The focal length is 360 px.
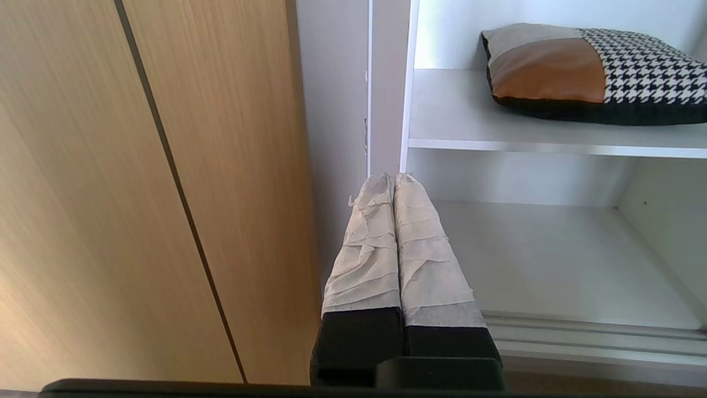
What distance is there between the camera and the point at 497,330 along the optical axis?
2.870 ft

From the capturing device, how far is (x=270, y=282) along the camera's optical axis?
54.1 cm

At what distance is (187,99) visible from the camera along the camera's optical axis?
39.2 centimetres

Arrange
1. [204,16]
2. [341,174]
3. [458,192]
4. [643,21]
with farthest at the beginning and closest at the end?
[458,192], [643,21], [341,174], [204,16]

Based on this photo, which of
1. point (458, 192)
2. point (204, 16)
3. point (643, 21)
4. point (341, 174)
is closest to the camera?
point (204, 16)

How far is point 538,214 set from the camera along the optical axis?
3.954ft

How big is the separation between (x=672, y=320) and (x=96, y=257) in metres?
1.21

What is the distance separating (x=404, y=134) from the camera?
25.44 inches

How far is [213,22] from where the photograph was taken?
0.35 meters

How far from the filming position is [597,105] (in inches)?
25.58

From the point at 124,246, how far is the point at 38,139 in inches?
6.76

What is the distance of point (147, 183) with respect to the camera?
455mm

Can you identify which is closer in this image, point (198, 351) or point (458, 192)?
point (198, 351)

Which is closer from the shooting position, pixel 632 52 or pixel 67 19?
pixel 67 19

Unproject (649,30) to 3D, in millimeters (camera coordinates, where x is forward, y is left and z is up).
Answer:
(916, -758, 448)

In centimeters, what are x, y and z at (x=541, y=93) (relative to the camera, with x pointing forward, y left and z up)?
(66.2, -34.7, 20.6)

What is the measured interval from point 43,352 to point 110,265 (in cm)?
34.6

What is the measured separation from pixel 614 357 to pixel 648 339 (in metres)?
0.10

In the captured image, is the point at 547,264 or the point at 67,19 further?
the point at 547,264

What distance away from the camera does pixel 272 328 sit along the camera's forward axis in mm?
603

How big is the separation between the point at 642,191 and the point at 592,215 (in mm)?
156

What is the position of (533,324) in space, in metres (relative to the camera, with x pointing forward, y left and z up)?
(0.878, -0.439, -0.293)

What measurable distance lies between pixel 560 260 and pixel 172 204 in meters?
1.03
